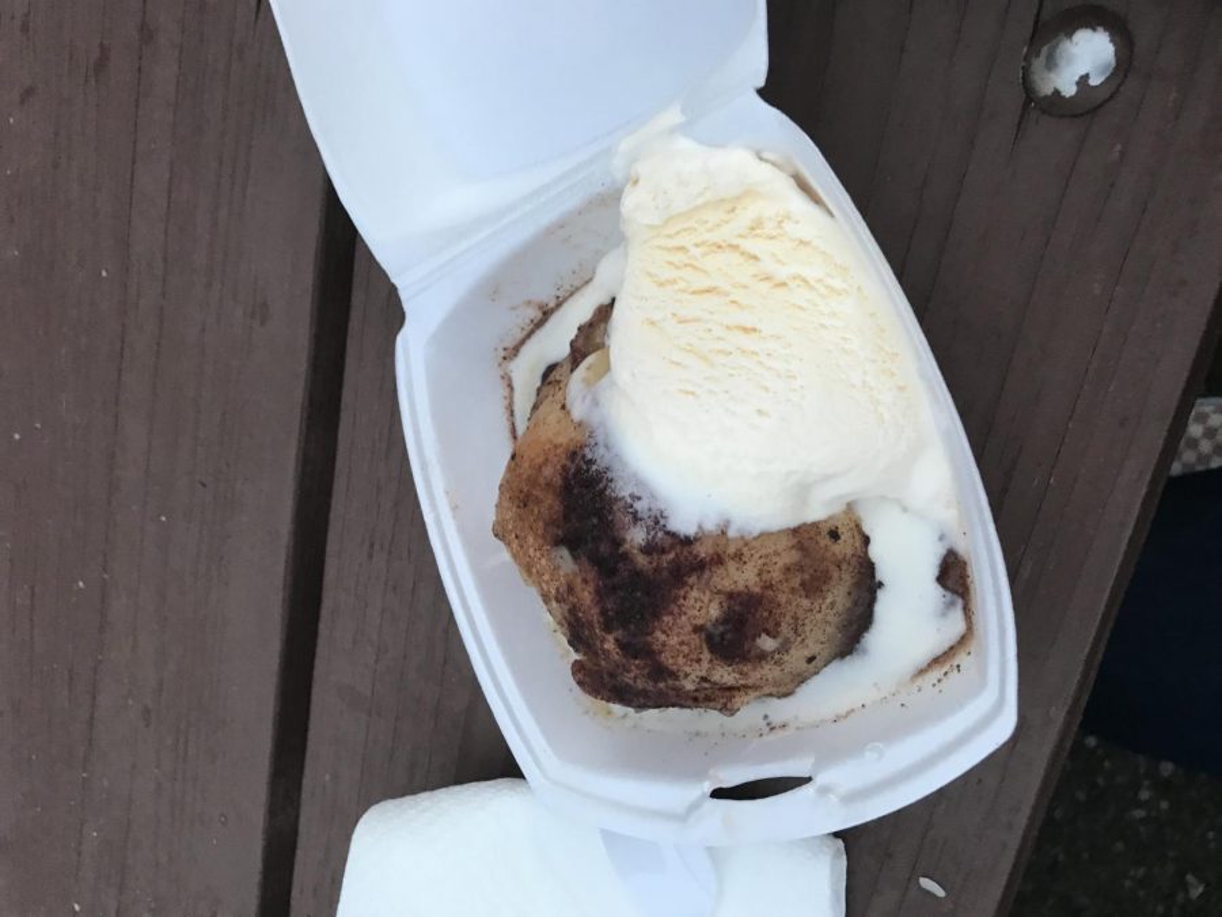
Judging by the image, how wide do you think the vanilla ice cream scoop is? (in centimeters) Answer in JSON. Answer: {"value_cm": 6.4}
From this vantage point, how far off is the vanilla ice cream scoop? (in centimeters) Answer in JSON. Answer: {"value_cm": 29.6}
